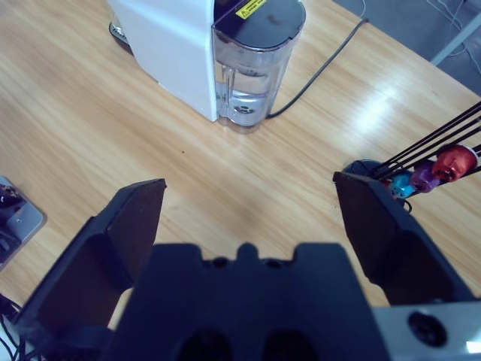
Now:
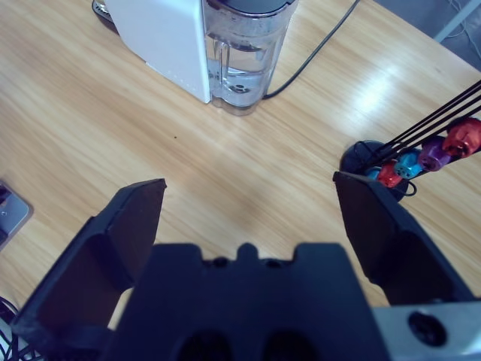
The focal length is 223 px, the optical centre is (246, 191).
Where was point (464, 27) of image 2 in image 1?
[465, 46]
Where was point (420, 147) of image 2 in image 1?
[412, 169]
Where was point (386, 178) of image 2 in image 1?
hidden
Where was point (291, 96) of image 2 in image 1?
[293, 116]
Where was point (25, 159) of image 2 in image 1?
[41, 169]
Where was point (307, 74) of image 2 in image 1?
[309, 96]
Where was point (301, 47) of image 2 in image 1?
[303, 70]
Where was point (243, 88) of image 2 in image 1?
[248, 109]
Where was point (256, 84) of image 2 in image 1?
[260, 106]
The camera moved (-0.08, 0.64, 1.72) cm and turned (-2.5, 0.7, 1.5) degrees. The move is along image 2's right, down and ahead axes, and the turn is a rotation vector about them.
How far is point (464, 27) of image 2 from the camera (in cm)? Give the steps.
In image 1: (465, 46)
Lens distortion: too large to triangulate
Depth ≈ 165.1 cm
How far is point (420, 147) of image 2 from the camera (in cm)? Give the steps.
In image 1: (412, 169)
Lens distortion: small
Without the rotation = (412, 169) rotated by (2.5, -0.7, -1.5) degrees = (408, 155)
Parallax in x = 408 − 420 = -12 px
Pixels from centre = 408 − 246 = 162 px
Depth = (focal length × move right − pixels from centre × move ahead) ÷ parallax = (223 × (-0.08) − 162 × 1.72) ÷ (-12) = (-17.84 − 278.64) ÷ (-12) = -296.48 ÷ (-12) = 24.7 cm
